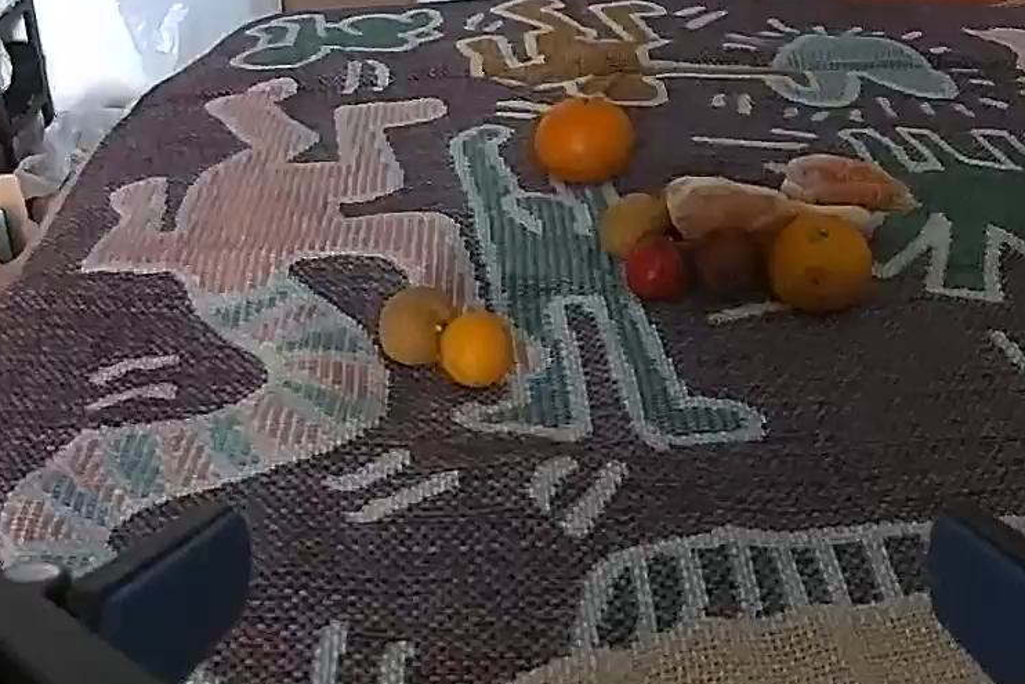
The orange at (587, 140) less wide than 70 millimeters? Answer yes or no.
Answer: Yes.
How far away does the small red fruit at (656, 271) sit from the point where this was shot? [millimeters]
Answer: 376
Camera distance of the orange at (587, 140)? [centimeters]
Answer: 44.5
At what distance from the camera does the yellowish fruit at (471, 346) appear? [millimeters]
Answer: 329
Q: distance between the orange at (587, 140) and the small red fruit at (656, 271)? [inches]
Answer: 3.7
